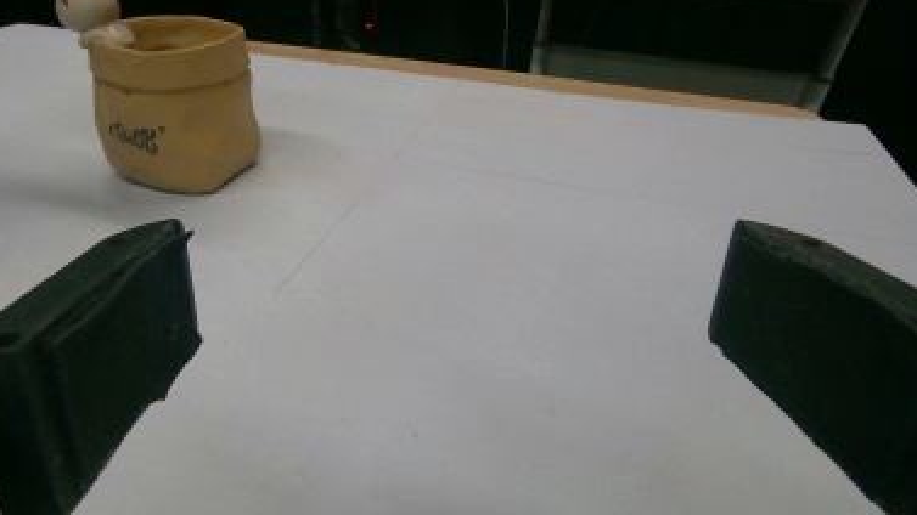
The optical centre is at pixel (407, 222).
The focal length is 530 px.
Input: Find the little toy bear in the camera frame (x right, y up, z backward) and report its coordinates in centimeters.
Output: -14.9, 10.1, -24.1
